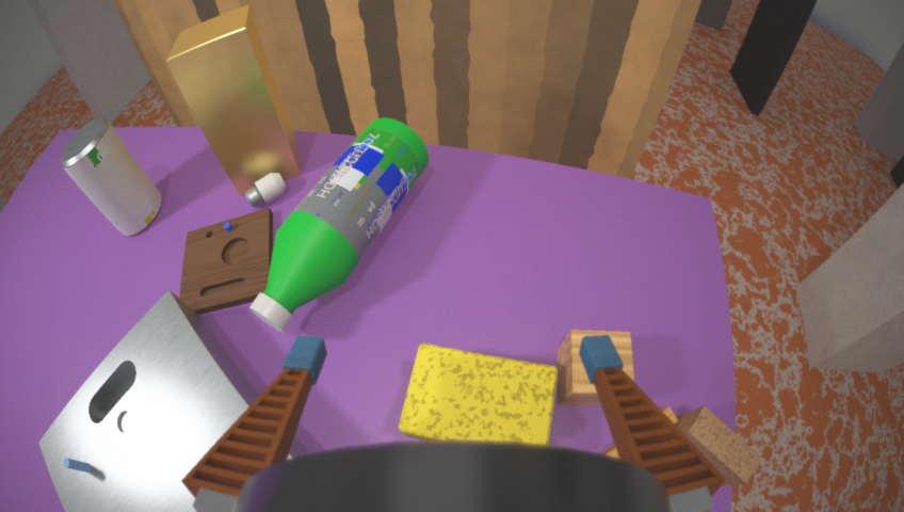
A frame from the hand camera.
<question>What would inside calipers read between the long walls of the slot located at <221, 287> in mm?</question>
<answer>9</answer>
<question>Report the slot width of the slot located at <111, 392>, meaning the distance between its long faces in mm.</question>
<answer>24</answer>
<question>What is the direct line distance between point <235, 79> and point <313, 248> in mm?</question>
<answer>156</answer>
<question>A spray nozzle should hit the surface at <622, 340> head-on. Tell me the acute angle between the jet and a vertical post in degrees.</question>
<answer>0</answer>
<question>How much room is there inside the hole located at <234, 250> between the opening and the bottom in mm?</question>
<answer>6</answer>
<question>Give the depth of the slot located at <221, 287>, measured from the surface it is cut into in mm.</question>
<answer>5</answer>
